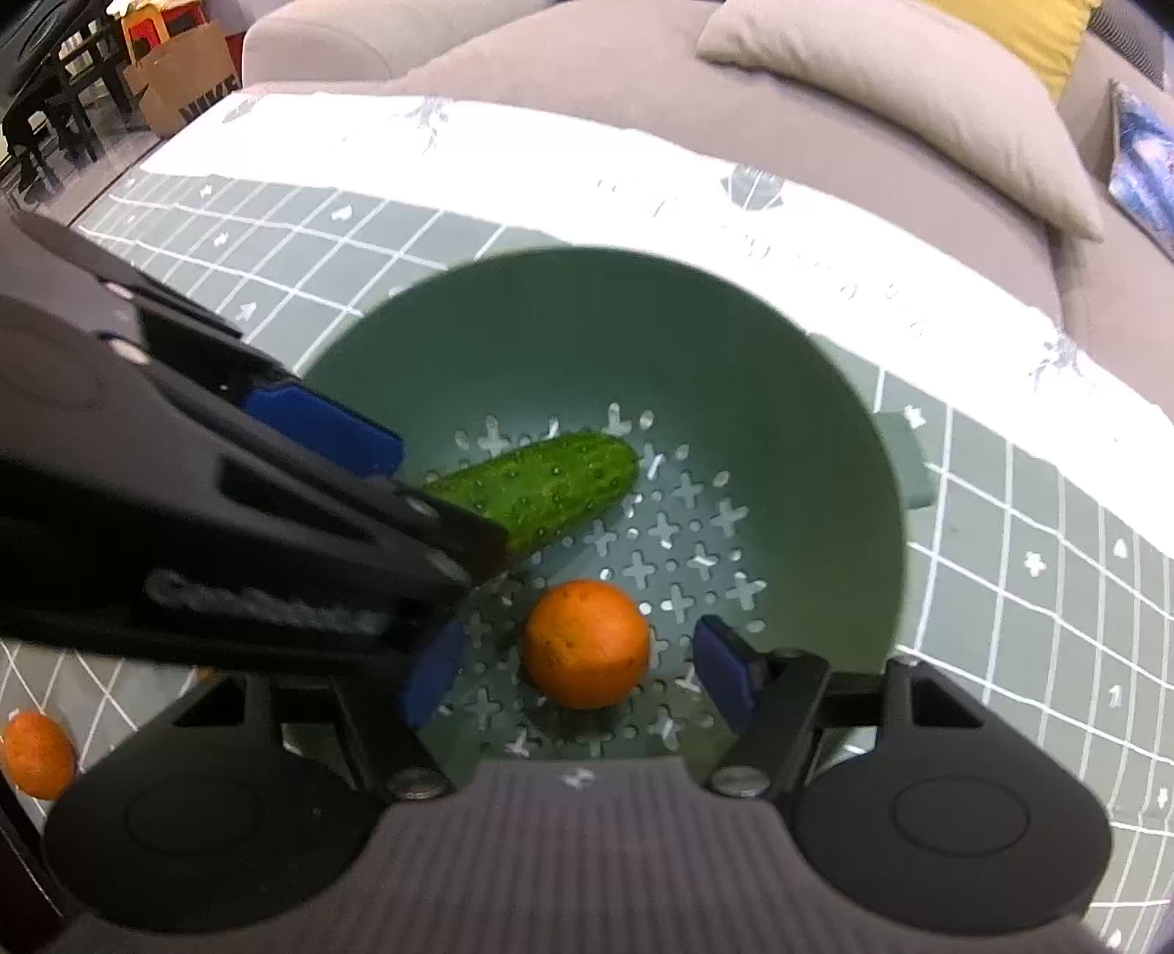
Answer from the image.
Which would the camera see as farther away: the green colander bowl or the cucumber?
Comparing the green colander bowl with the cucumber, the object at greater depth is the green colander bowl.
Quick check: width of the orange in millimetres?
The orange is roughly 44 mm across.
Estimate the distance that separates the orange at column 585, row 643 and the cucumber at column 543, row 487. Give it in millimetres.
Measured in 3D, the distance from the orange to the cucumber is 52 mm.
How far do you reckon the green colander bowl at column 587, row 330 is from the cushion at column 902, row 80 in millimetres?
As the crow flies, the green colander bowl to the cushion is 451 mm.
